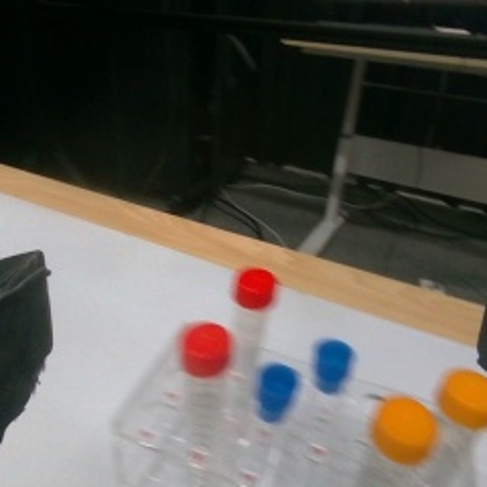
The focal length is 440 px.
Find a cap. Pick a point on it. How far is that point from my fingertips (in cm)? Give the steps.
Where the fingertips would meet: at (253, 268), depth ≈ 11.2 cm
Cap: at (406, 427), depth ≈ 14.8 cm
Forward = object depth − fingertip depth = 14.8 − 11.2 = 3.6 cm
Right of the fingertips ≈ 5.5 cm
Down from the fingertips ≈ 5.6 cm
Distance = √(forward² + right² + down²) = √(3.6² + 5.5² + 5.6²) = 8.6 cm
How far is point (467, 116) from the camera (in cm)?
171.2
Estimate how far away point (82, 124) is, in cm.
159.8
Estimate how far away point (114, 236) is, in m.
0.484
